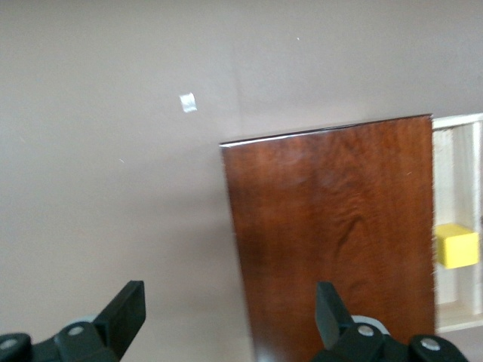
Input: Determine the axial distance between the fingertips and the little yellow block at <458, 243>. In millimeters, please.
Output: 262 mm
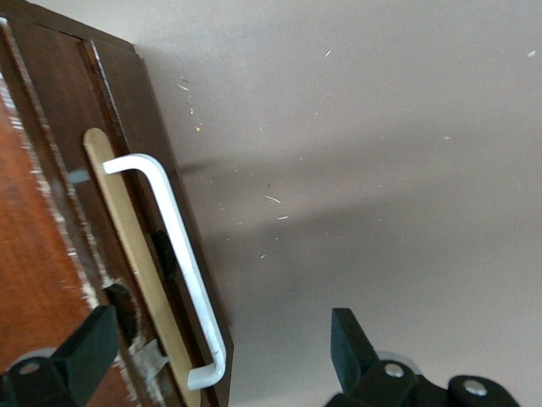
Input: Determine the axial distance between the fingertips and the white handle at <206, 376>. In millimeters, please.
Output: 71 mm
